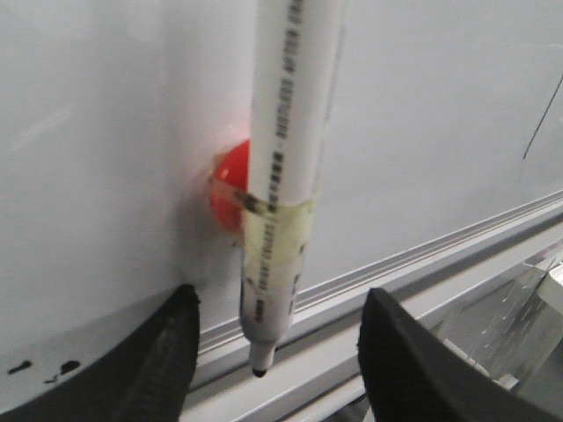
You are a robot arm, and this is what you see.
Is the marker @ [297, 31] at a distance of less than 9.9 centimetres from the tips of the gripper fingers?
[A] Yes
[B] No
[A]

